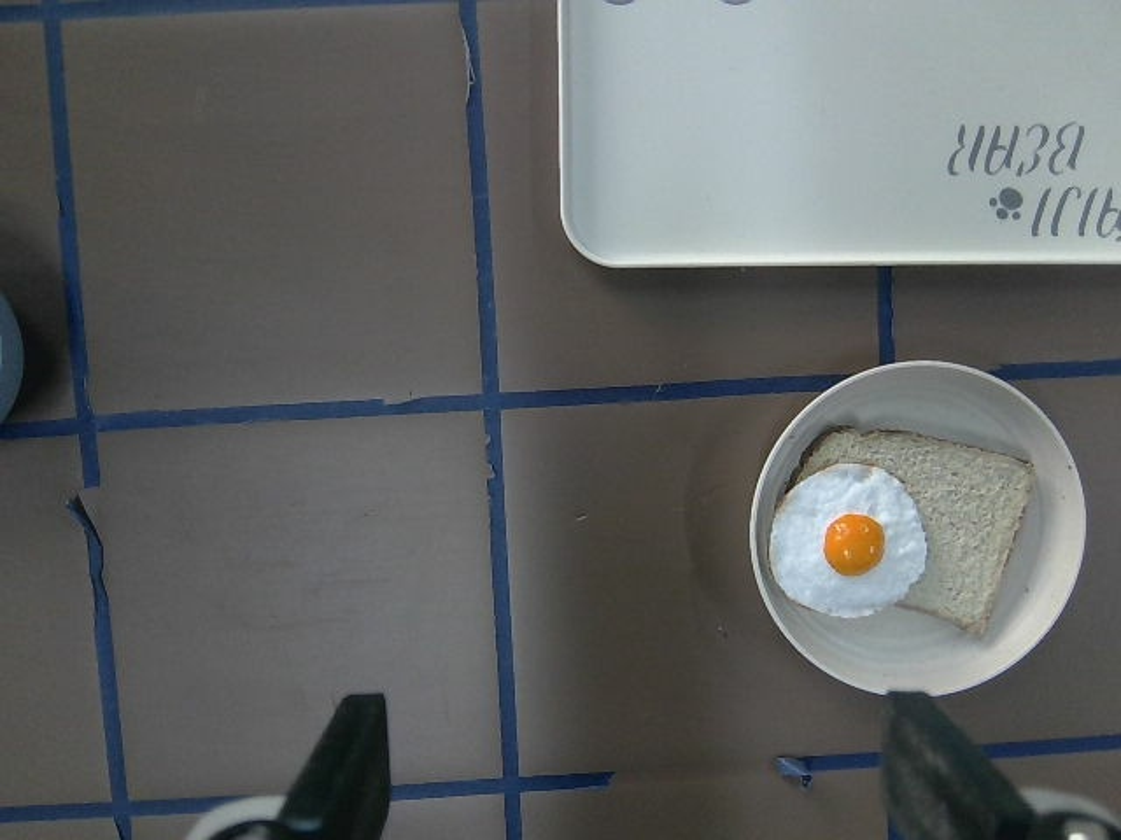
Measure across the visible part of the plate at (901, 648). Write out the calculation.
Real span ≈ 19.9 cm
Edges: (750, 527), (1085, 527)
Apparent span = 1085 − 750 = 335 px
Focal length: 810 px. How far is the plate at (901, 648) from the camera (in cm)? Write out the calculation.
Distance from the camera = focal length × real span / apparent span = 810 × 19.9 / 335 = 48.1 cm
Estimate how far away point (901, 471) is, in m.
0.480
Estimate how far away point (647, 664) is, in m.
0.503
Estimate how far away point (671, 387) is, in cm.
49.2
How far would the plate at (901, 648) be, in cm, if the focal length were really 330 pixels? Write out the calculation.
Distance from the camera = focal length × real span / apparent span = 330 × 19.9 / 335 = 19.6 cm
